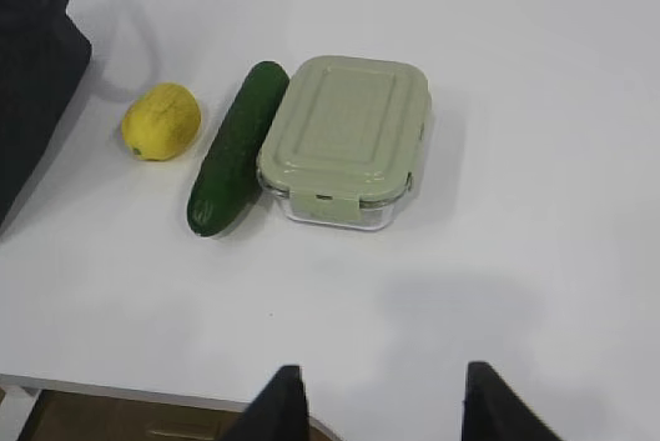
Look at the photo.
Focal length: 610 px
- What distance is the lemon at [161, 121] from the robot's fingertips, in mm? Just the number.
= 406
